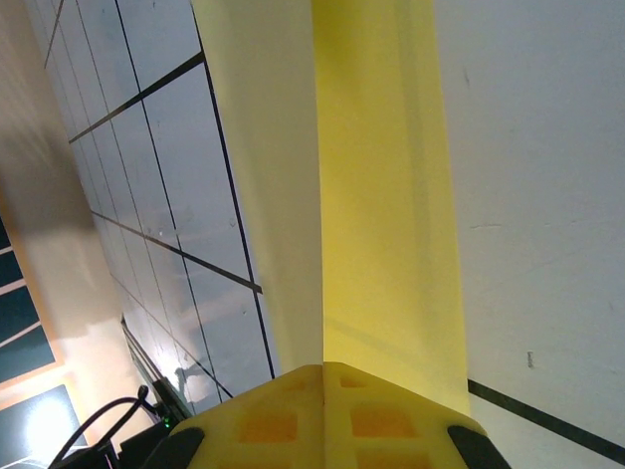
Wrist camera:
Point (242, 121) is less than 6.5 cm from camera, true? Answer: No.
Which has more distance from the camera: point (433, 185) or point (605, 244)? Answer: Point (433, 185).
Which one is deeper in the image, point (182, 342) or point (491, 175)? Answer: Point (182, 342).
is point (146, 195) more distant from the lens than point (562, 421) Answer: Yes.
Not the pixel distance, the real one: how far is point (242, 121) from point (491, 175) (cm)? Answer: Approximately 9.7 cm.
